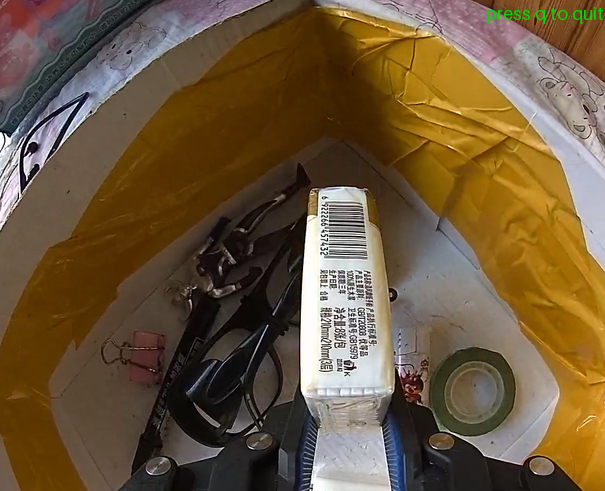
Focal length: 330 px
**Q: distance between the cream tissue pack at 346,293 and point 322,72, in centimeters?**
11.8 cm

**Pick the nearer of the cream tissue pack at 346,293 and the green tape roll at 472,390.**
the cream tissue pack

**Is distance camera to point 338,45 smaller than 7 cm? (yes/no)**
no

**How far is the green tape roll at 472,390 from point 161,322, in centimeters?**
18.1 cm

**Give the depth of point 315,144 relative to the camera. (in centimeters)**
19.8 cm

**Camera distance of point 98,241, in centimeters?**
13.8 cm

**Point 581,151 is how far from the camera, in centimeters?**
6.7 cm

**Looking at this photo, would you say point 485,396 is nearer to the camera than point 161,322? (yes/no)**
yes

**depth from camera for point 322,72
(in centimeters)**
15.0 cm

